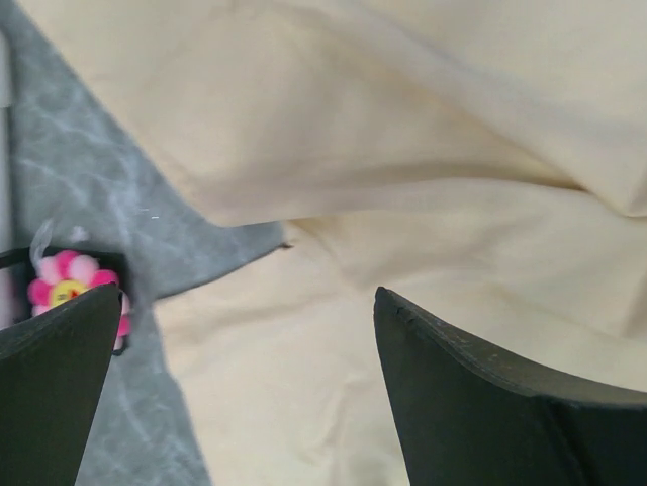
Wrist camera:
Find: distance between gripper tips and the cloth at pixel 456,137. Round it.
Answer:
15 cm
is the pink-petalled brooch at pixel 70,273 on the gripper's right side
Reply YES or NO.
Answer:
NO
How much approach distance remains between the fingertips and the pink-petalled brooch at pixel 70,273? Round it.
Answer:
7 cm
